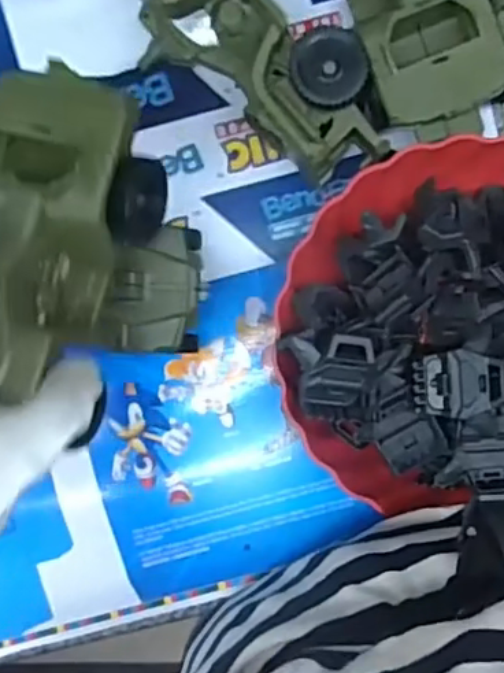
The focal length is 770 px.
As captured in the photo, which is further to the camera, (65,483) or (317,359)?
(65,483)

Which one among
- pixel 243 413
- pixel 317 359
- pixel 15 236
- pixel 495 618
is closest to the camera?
pixel 495 618

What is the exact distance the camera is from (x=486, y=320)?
465 millimetres

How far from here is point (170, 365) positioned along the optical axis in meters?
0.54

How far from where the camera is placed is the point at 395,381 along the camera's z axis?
479 mm

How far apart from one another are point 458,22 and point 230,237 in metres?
0.19

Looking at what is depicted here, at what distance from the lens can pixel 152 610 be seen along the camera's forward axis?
54.6 cm

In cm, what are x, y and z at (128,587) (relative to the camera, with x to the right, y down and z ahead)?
(-8.8, 17.9, 54.6)

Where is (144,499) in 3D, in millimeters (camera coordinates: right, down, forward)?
(-75, 115, 543)

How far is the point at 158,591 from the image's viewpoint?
1.780 feet

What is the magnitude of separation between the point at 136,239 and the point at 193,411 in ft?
0.50

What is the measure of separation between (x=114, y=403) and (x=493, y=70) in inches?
12.68

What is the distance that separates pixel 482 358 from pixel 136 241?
20.6 centimetres

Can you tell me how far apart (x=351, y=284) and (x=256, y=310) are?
0.07m

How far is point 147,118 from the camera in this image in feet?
1.78

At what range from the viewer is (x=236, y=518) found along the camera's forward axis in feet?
1.76

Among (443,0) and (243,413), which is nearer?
(443,0)

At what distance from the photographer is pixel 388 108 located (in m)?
0.46

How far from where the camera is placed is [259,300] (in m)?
0.54

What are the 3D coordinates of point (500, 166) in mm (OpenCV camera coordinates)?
(156, -105, 482)

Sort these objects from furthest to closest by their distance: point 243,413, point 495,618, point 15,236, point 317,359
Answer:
point 243,413
point 317,359
point 15,236
point 495,618

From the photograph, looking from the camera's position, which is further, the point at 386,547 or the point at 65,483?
the point at 65,483

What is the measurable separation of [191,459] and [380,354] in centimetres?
15.8
